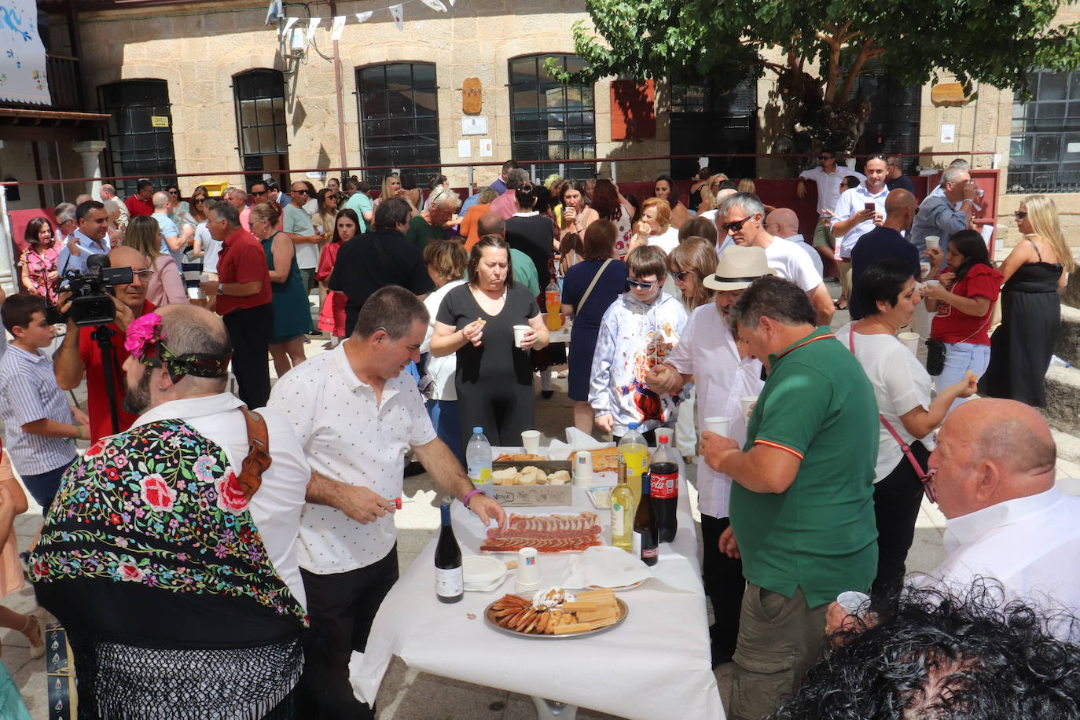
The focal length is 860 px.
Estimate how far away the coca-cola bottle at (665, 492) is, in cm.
297.7
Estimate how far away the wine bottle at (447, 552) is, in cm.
261.1
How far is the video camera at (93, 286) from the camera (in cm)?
327.1
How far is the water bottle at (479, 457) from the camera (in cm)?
352.9
